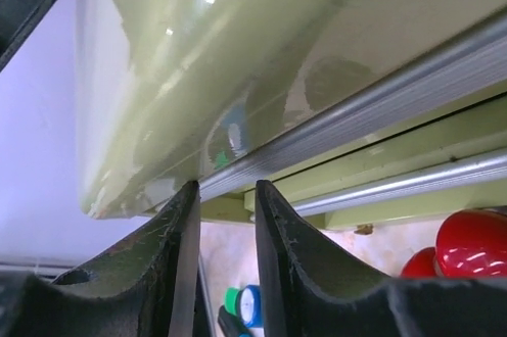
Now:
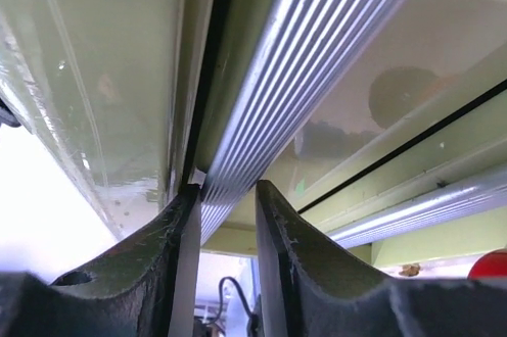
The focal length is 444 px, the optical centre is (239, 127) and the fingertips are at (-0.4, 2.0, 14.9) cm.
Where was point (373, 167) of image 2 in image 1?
[379, 142]
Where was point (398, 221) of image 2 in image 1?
[396, 189]
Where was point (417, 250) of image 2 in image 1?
[380, 211]
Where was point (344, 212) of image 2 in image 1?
[338, 181]
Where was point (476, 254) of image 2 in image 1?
[435, 214]
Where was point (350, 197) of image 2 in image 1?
[346, 167]
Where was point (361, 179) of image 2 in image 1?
[362, 151]
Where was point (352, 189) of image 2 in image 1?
[349, 159]
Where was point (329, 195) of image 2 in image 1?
[322, 163]
